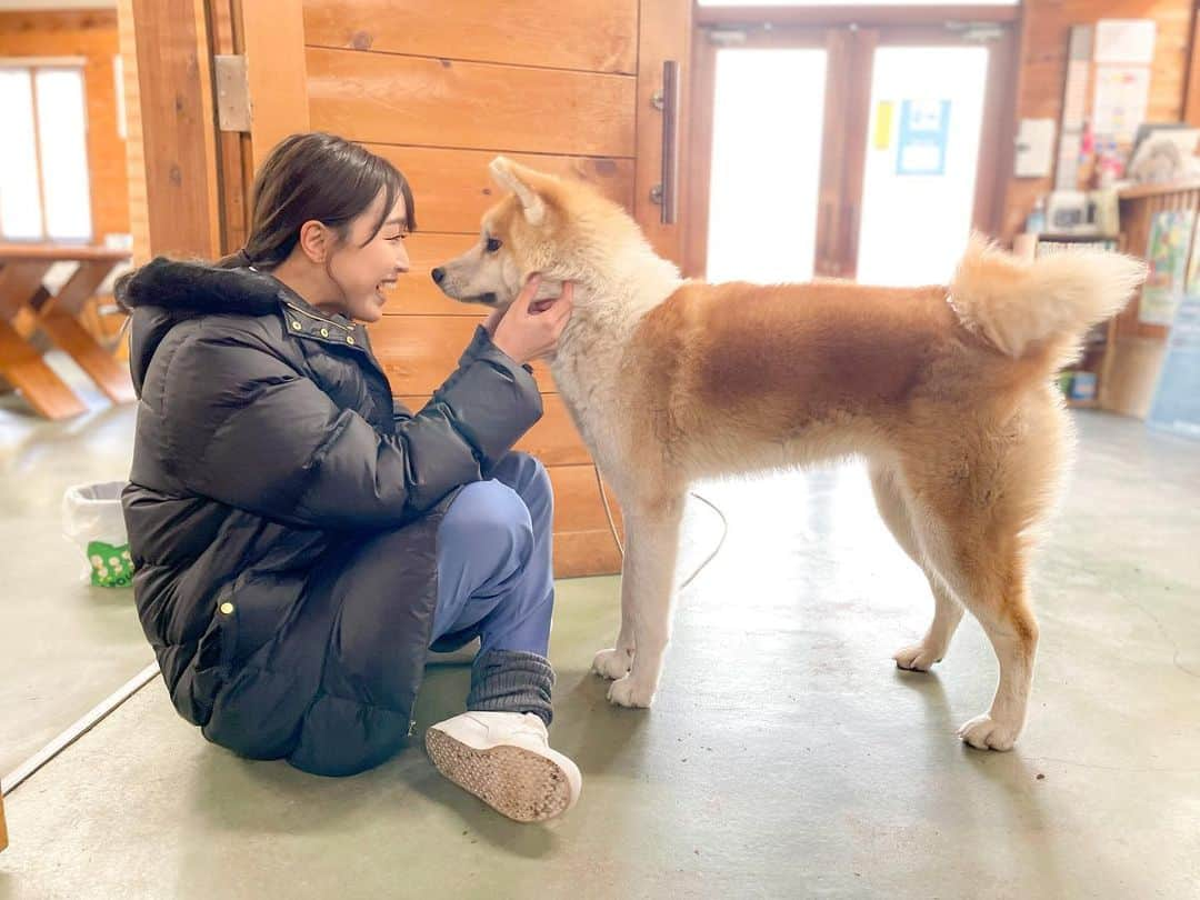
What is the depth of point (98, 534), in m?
2.174
